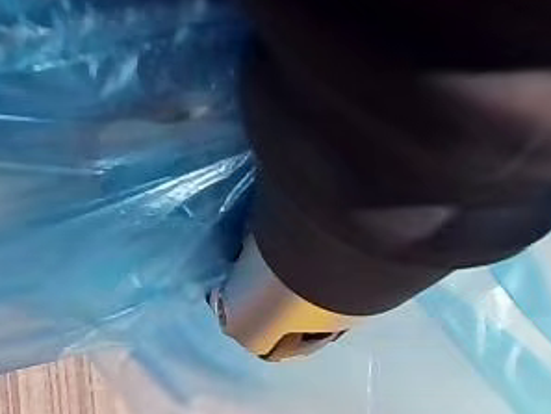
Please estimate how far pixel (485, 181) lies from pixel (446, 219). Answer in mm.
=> 11 mm
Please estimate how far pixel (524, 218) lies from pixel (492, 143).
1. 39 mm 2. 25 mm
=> 2
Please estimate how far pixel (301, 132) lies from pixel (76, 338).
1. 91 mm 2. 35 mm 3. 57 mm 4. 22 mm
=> 1
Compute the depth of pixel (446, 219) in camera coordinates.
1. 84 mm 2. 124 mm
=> 1
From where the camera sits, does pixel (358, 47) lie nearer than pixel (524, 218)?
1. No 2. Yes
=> 2
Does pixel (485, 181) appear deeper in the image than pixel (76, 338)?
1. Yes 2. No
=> 2
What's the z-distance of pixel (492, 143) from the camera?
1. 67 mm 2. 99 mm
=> 1
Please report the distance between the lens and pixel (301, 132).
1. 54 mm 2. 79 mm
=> 2
